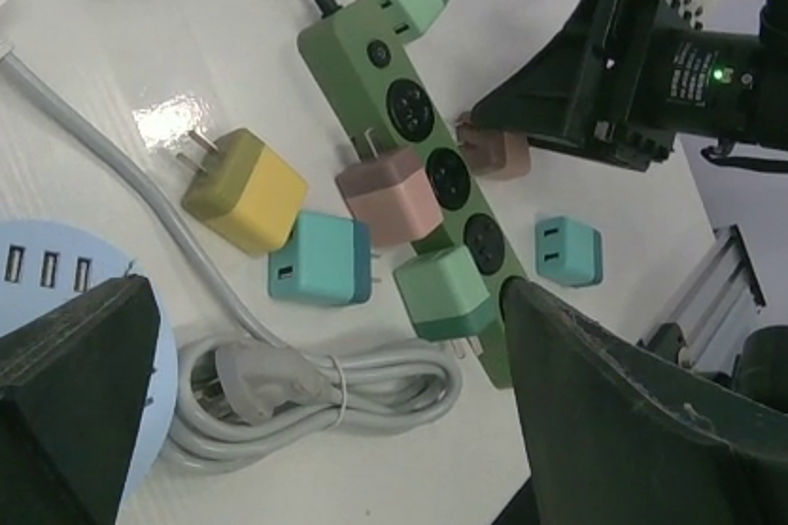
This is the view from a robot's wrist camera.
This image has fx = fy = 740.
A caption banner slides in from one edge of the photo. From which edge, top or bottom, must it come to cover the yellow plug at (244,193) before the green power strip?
Bottom.
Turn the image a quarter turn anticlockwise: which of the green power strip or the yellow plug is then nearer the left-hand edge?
The green power strip.
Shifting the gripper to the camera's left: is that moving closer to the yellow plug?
Yes.
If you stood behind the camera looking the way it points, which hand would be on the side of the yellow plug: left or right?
Left.
